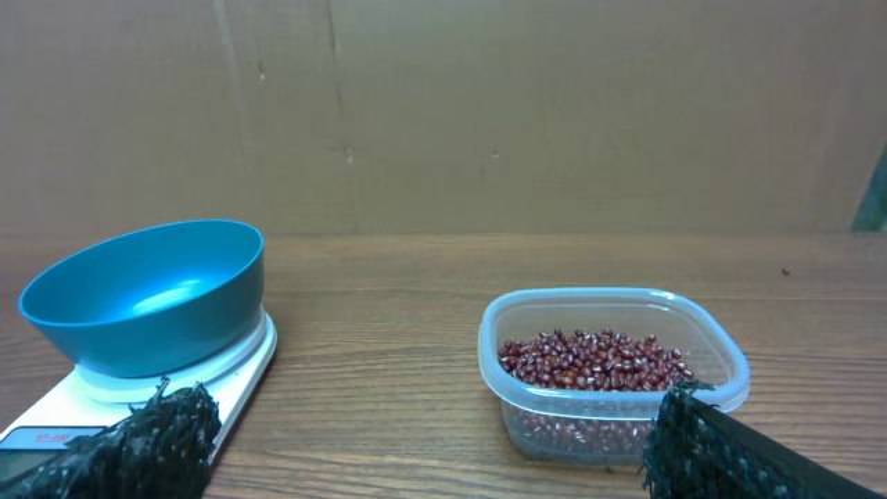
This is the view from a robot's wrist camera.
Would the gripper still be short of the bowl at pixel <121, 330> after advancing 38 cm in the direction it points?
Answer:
No
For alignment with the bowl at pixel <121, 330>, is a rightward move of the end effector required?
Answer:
No
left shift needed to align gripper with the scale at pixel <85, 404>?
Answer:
Yes
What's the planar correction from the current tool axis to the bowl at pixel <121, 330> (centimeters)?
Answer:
Left by 20.6 cm and down by 9.7 cm
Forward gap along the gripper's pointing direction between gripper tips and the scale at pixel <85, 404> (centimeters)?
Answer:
17.6 cm
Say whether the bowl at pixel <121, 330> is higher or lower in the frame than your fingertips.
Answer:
Higher
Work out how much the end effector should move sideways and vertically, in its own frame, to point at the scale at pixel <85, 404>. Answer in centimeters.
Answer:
Left by 26.1 cm and down by 16.9 cm
